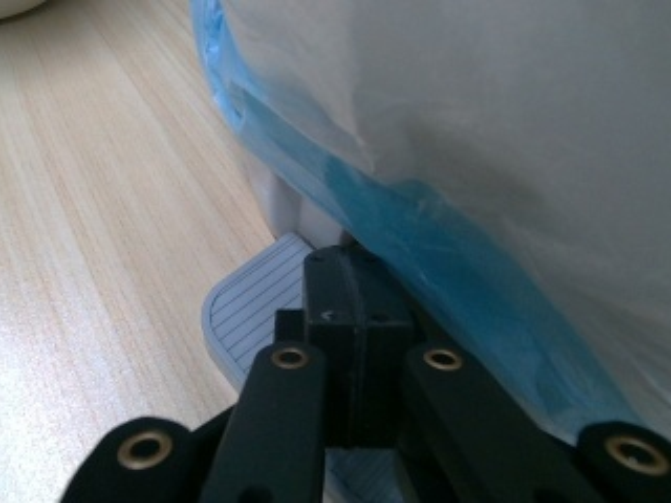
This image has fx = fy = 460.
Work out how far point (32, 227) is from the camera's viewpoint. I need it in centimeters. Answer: 12.3 cm.
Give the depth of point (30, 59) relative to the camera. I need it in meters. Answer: 0.160 m.
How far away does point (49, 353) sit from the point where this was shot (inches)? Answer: 4.2 in.
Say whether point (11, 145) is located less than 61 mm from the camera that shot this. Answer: No.
